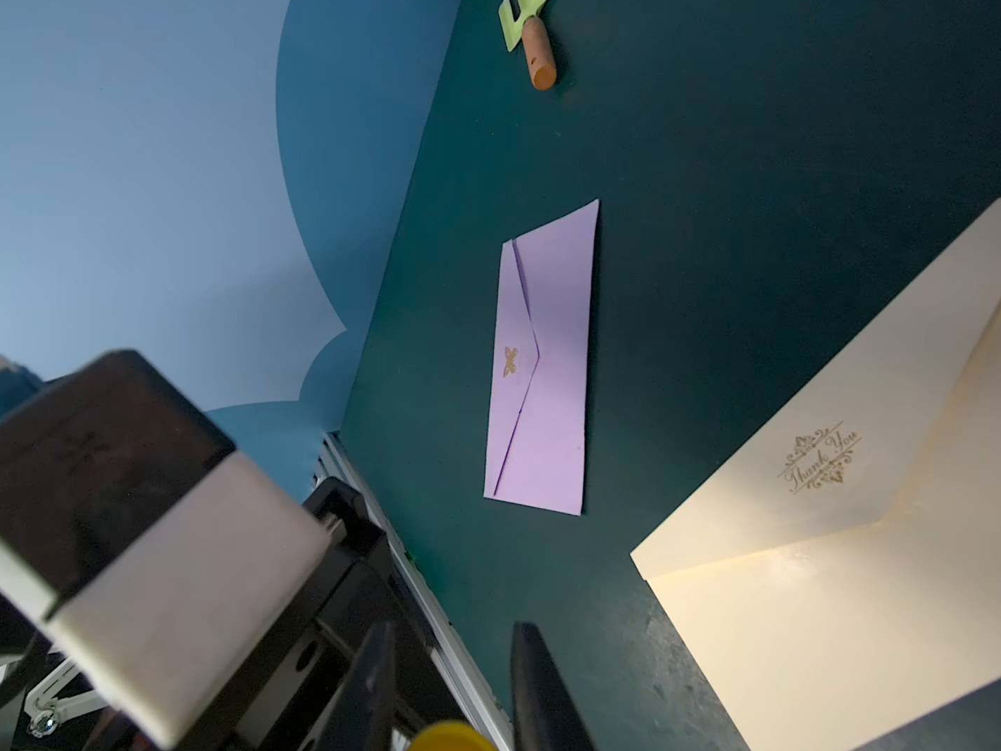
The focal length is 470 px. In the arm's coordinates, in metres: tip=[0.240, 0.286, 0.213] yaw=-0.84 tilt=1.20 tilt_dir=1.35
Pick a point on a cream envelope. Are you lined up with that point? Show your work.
Cream envelope: at (886, 556)
Spot straight below the gripper: (463, 659)
Gap right in the picture ≈ 0.020 m
Gap up in the picture ≈ 0.027 m
Picture right, in the arm's axes = (cos(yaw), sin(yaw)) = (cos(-0.84), sin(-0.84)) = (0.667, -0.745)
Picture up, in the arm's axes = (-sin(yaw), cos(yaw)) = (0.745, 0.667)
Move = gap right × picture right + gap up × picture up = 0.020 × (0.667, -0.745) + 0.027 × (0.745, 0.667) = (0.033, 0.003) m
Target = tip + move = (0.240, 0.286) + (0.033, 0.003) = (0.273, 0.289) m
Distance to move = √(0.033² + 0.003²) = 0.033 m
Lined up (within 0.02 m)? 0.033 ≥ 0.02, so no
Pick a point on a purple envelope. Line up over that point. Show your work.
Purple envelope: at (539, 382)
Spot straight below the gripper: (463, 659)
Gap right in the picture ≈ -0.159 m, after correcting for the viewing angle (in raw pixels, the point is right of the landing spot)
Gap up in the picture ≈ 0.161 m
Picture right, in the arm's axes = (cos(yaw), sin(yaw)) = (cos(-0.84), sin(-0.84)) = (0.667, -0.745)
Picture up, in the arm's axes = (-sin(yaw), cos(yaw)) = (0.745, 0.667)
Move = gap right × picture right + gap up × picture up = -0.159 × (0.667, -0.745) + 0.161 × (0.745, 0.667) = (0.014, 0.226) m
Target = tip + move = (0.240, 0.286) + (0.014, 0.226) = (0.254, 0.512) m
Distance to move = √(0.014² + 0.226²) = 0.226 m
Lined up before moving (within 0.02 m)? 0.226 ≥ 0.02, so no
